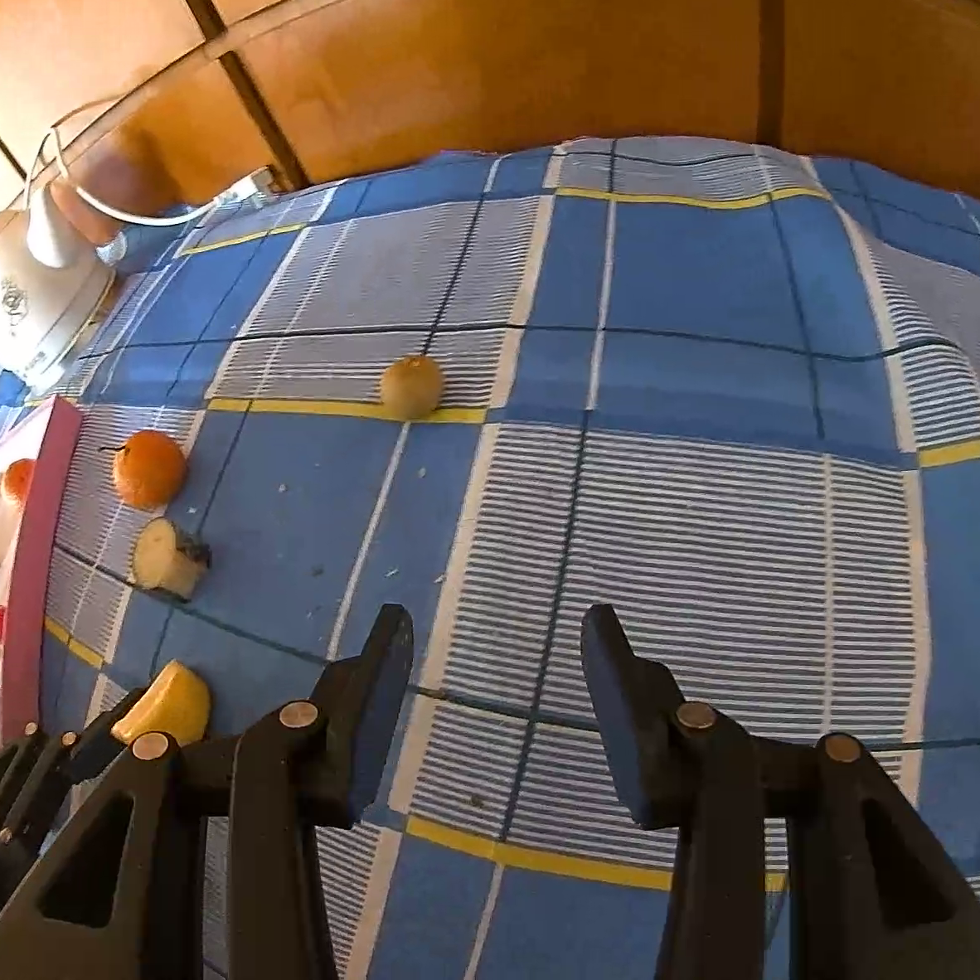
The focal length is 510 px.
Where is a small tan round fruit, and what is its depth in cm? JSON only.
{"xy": [412, 383], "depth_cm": 20.1}
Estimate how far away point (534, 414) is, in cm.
20.1
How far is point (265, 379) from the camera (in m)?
0.251
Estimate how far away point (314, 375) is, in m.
0.242
